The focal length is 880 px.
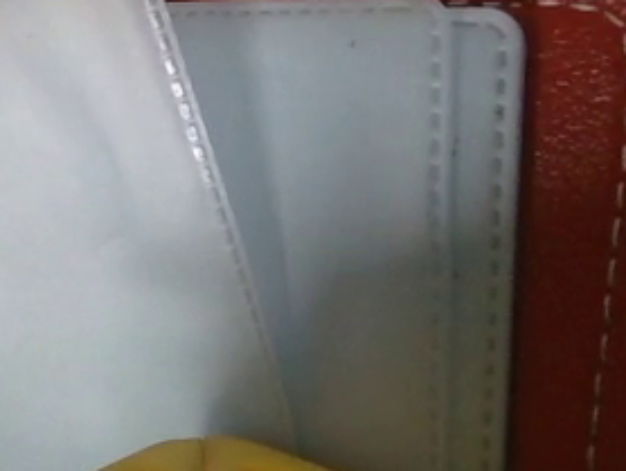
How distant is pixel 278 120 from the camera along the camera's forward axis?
0.267 feet

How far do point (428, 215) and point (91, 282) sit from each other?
37 mm

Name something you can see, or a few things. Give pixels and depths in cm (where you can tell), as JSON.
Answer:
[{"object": "clear sleeve", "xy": [43, 215]}, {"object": "card holder", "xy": [595, 260], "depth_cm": 7.3}]

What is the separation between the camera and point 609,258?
72 millimetres

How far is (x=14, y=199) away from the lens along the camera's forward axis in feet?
0.30

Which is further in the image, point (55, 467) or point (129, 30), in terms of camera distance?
point (55, 467)

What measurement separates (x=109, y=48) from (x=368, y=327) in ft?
0.12

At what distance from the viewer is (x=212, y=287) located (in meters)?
0.09

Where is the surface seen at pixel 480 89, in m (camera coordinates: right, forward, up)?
(0.013, 0.072, 0.012)

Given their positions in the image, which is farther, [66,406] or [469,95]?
[66,406]

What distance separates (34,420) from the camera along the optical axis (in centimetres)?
10.1

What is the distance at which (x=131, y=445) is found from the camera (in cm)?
9.7

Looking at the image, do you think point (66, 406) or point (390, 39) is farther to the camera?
point (66, 406)

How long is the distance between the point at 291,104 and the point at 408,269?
0.02 metres

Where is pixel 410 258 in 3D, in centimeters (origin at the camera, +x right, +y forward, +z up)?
(0.8, 7.9, -0.2)

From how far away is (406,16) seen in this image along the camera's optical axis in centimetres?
7.3

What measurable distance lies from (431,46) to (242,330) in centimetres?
3.3

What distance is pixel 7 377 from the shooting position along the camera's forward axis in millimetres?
101
